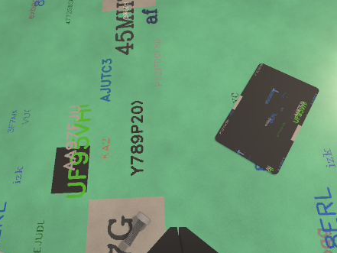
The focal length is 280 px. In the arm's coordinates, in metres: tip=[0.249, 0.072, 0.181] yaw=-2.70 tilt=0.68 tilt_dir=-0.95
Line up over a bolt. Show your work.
Bolt: pixel (137, 228)
Going straight down, the gripper lands at: (186, 230)
Gap right in the picture ≈ -0.035 m
Gap up in the picture ≈ 0.001 m
Picture right, in the arm's axes = (cos(yaw), sin(yaw)) = (cos(-2.70), sin(-2.70)) = (-0.904, -0.427)
Picture up, in the arm's axes = (-sin(yaw), cos(yaw)) = (0.427, -0.904)
Move = gap right × picture right + gap up × picture up = -0.035 × (-0.904, -0.427) + 0.001 × (0.427, -0.904) = (0.032, 0.014) m
Target = tip + move = (0.249, 0.072) + (0.032, 0.014) = (0.281, 0.086) m
Distance to move = √(0.032² + 0.014²) = 0.035 m
Lined up before the move (within 0.02 m)? 0.035 ≥ 0.02, so no
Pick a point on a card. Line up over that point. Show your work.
Card: pixel (267, 117)
Going straight down, the gripper lands at: (186, 230)
Gap right in the picture ≈ 0.073 m
Gap up in the picture ≈ 0.084 m
Picture right, in the arm's axes = (cos(yaw), sin(yaw)) = (cos(-2.70), sin(-2.70)) = (-0.904, -0.427)
Picture up, in the arm's axes = (-sin(yaw), cos(yaw)) = (0.427, -0.904)
Move = gap right × picture right + gap up × picture up = 0.073 × (-0.904, -0.427) + 0.084 × (0.427, -0.904) = (-0.030, -0.107) m
Target = tip + move = (0.249, 0.072) + (-0.030, -0.107) = (0.219, -0.035) m
Distance to move = √((-0.030)² + (-0.107)²) = 0.111 m
Lined up before the move (within 0.02 m)? 0.111 ≥ 0.02, so no
